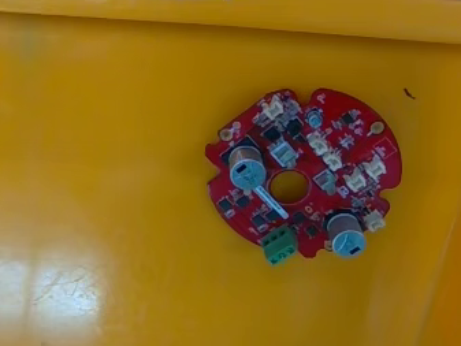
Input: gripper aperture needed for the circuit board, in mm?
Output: 90
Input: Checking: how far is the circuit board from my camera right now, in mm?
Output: 252
